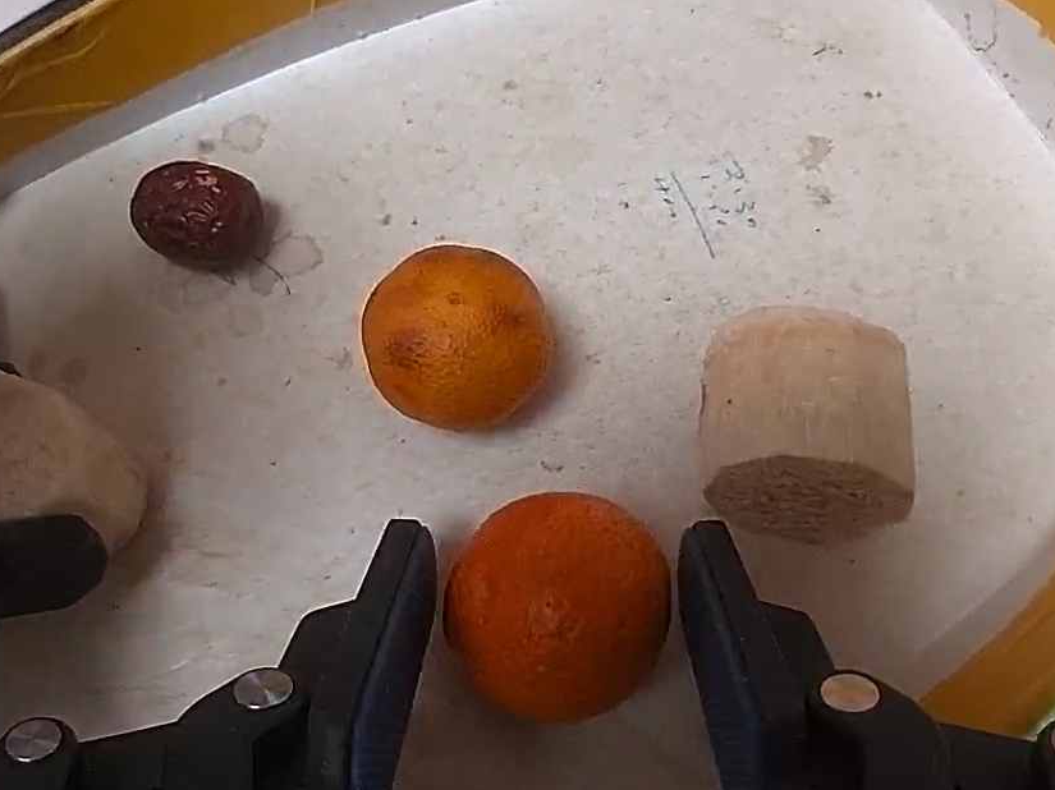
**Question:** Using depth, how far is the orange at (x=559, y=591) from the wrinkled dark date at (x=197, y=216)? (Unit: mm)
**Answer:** 99

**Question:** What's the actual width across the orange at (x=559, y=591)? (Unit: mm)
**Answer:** 32

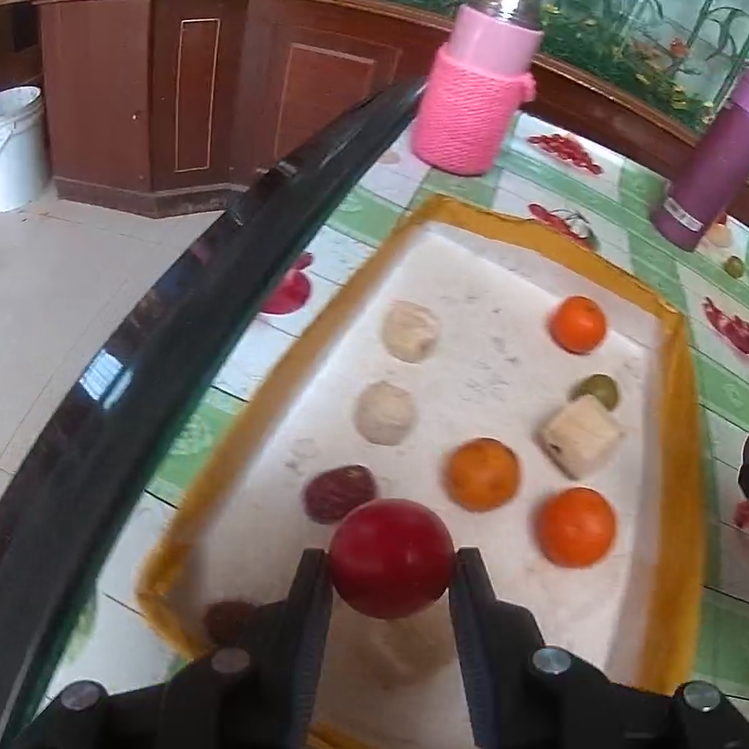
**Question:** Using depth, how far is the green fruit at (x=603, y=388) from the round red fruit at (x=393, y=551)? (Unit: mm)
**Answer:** 199

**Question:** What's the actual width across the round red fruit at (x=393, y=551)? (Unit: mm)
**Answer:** 28

